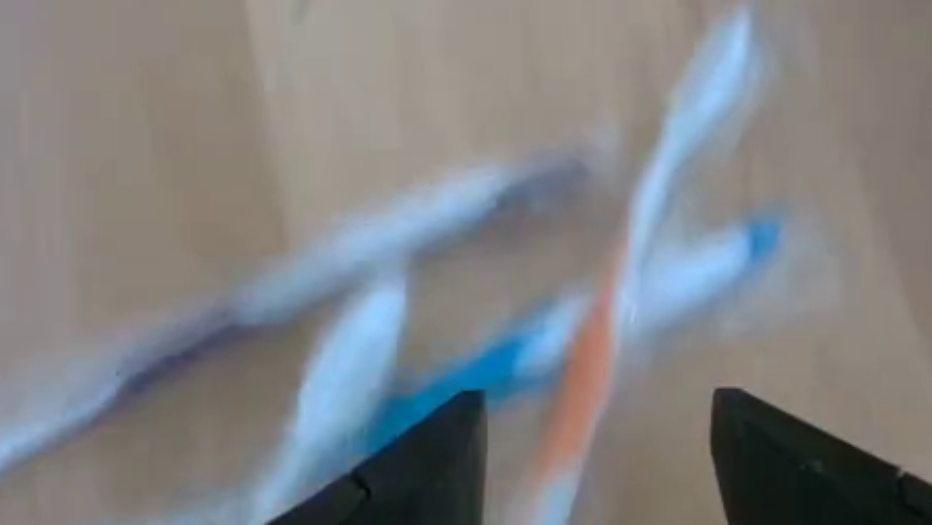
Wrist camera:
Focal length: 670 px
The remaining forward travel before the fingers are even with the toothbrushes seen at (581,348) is 4.1 cm.
